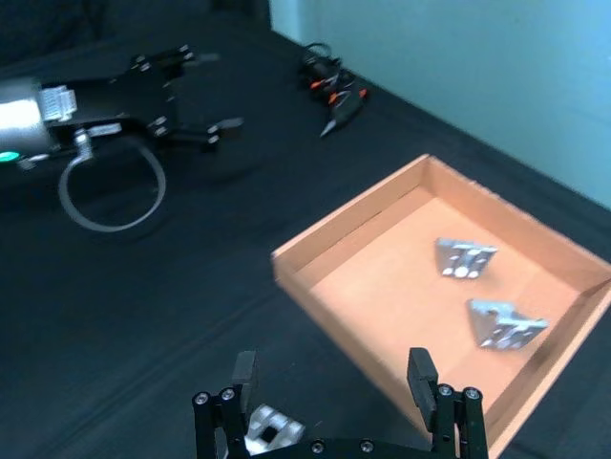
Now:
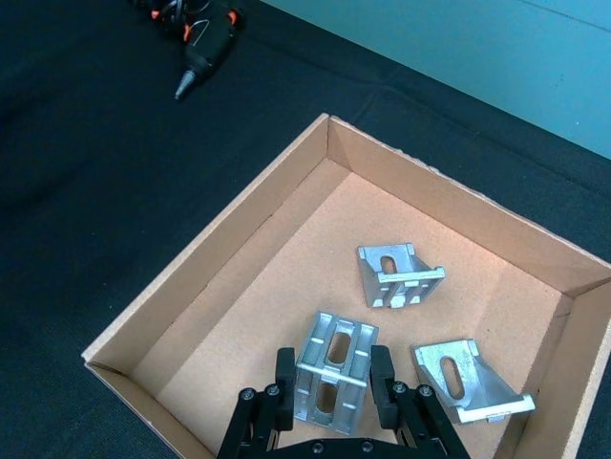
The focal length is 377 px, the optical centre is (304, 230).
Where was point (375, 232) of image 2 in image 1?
[449, 234]
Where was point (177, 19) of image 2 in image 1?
[328, 89]
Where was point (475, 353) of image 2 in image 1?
[513, 310]
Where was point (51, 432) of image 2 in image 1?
[237, 302]
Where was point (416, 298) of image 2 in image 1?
[475, 273]
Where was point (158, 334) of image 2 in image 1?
[305, 262]
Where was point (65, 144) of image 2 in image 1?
[248, 152]
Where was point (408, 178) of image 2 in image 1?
[476, 201]
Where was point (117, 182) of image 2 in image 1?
[281, 178]
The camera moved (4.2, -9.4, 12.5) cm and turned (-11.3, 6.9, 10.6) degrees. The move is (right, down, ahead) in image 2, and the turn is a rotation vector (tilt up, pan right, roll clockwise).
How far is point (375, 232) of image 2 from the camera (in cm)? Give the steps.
Match in image 1: (449, 234)
Lens distortion: small
Without the rotation = (449, 234) rotated by (11.3, -6.9, -10.6) degrees = (393, 138)
Parallax in y = 138 - 232 = -94 px
Pixels from centre = 138 - 230 = -92 px
Depth = (focal length * move down - pixels from centre * move ahead) / parallax = (377 * (-9.4) - (-92) * 12.5) / (-94) = (-3543.8 - (-1150)) / (-94) = -2393.8 / (-94) = 25.5 cm
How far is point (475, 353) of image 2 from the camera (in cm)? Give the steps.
Match in image 1: (513, 310)
Lens distortion: small
Without the rotation = (513, 310) rotated by (11.3, -6.9, -10.6) degrees = (459, 200)
Parallax in y = 200 - 353 = -153 px
Pixels from centre = 200 - 230 = -30 px
Depth = (focal length * move down - pixels from centre * move ahead) / parallax = (377 * (-9.4) - (-30) * 12.5) / (-153) = (-3543.8 - (-375)) / (-153) = -3168.8 / (-153) = 20.7 cm
